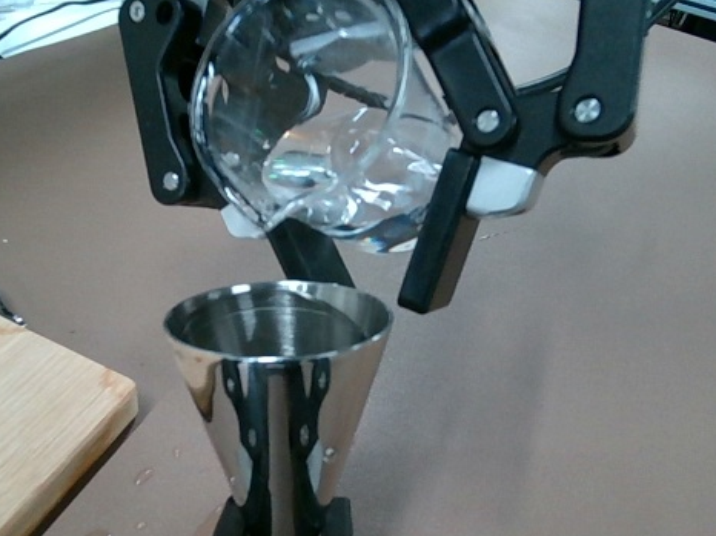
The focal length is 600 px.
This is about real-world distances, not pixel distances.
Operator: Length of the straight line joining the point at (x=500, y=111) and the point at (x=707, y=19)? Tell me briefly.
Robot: They're about 65.5 inches apart.
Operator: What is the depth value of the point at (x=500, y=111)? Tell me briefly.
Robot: Its depth is about 5.9 inches.
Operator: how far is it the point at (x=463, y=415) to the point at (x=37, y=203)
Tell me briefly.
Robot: I'd say 10.2 inches.
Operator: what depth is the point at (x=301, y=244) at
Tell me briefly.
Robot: I'd say 6.7 inches.
